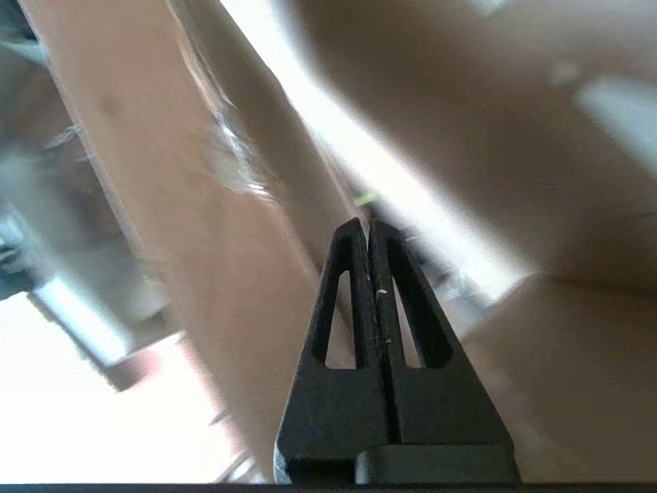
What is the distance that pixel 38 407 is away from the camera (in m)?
1.750

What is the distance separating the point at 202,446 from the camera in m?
1.651

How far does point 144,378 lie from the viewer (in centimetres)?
170.3

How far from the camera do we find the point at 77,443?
5.662ft

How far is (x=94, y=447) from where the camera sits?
67.58 inches

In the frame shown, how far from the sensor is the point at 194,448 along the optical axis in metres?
1.655

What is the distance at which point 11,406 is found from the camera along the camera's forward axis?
175.9cm

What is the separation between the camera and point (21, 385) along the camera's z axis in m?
1.760

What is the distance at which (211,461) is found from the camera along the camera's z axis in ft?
5.388
